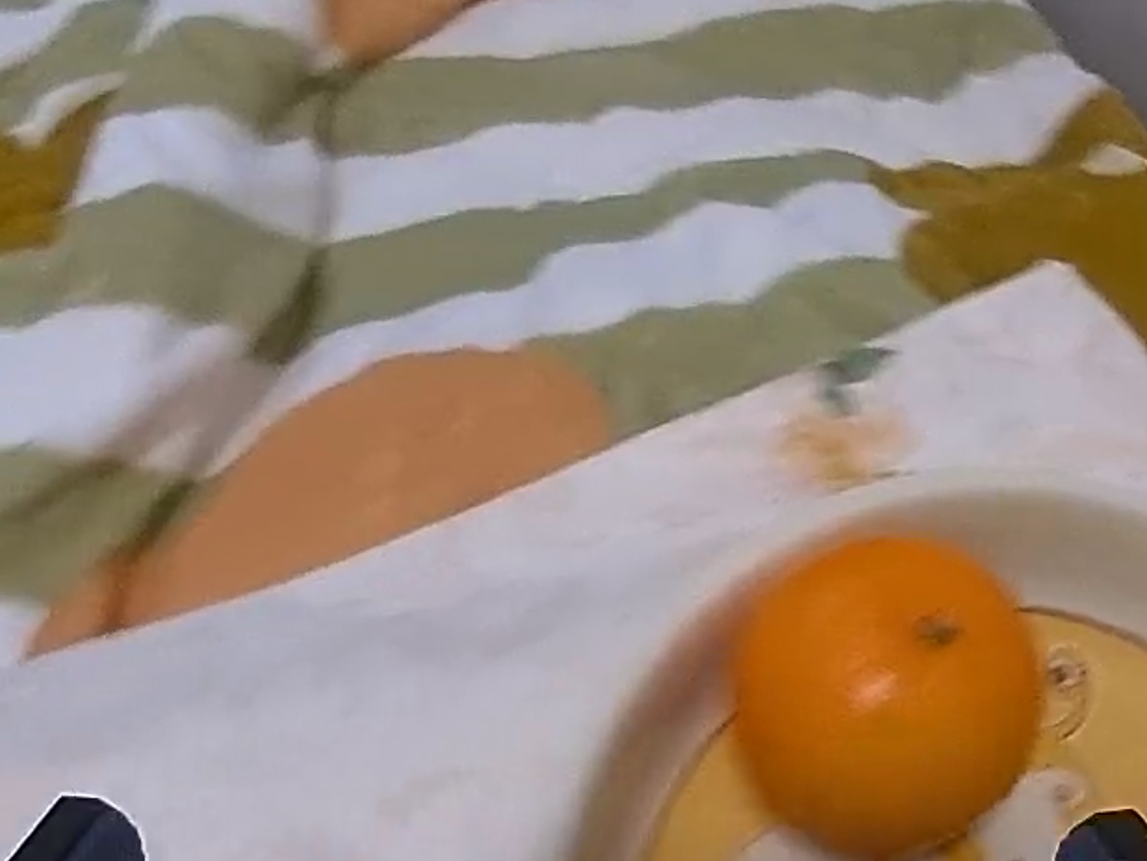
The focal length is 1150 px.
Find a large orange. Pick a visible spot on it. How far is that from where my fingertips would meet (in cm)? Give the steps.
Where the fingertips would meet: at (601, 792), depth ≈ 13.1 cm
Large orange: at (884, 659), depth ≈ 18.2 cm
Ahead = object depth - fingertip depth = 18.2 - 13.1 = 5.1 cm
Right of the fingertips ≈ 4.6 cm
Down from the fingertips ≈ -0.8 cm
Straight-line distance = sqrt(ahead^2 + right^2 + down^2) = sqrt(5.1^2 + 4.6^2 + (-0.8)^2) = 6.9 cm
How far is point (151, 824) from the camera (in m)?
0.21
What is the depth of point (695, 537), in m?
0.27
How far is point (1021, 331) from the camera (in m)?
0.28
